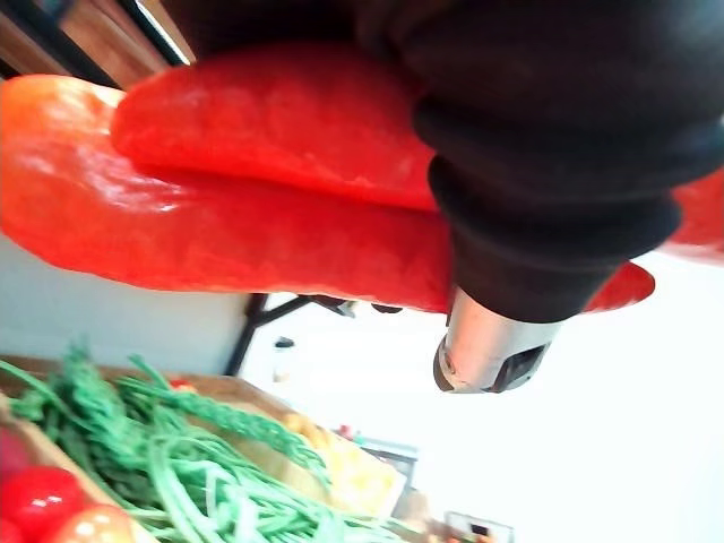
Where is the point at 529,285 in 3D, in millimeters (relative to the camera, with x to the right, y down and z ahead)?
(33, 1, 72)

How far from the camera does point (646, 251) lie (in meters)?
0.064

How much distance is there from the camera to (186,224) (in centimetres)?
9.0

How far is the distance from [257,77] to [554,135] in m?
0.055

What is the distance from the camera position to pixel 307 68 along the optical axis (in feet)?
0.222

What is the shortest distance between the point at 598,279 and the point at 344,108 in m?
0.063

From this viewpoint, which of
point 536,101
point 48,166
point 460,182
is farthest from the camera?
point 48,166

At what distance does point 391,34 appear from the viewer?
0.052 meters

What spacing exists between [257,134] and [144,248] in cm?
4.7

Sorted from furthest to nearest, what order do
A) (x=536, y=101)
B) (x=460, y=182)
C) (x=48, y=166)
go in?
(x=48, y=166) > (x=460, y=182) > (x=536, y=101)

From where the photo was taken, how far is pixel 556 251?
59 mm

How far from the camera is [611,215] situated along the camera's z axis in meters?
0.056

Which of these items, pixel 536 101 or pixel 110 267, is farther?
pixel 110 267

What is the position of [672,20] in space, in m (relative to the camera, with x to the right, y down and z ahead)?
(0.032, -0.028, 0.036)

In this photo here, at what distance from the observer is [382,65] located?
0.224 feet

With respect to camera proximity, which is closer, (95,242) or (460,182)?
(460,182)

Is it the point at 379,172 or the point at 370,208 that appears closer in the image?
the point at 379,172

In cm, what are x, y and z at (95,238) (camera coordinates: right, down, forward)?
(-6.9, -1.1, 8.5)

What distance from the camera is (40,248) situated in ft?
0.288

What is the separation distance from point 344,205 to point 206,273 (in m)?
0.042

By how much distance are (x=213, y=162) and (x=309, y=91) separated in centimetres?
2.7

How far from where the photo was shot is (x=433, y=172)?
0.230ft

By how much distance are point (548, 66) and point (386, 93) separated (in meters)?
0.036
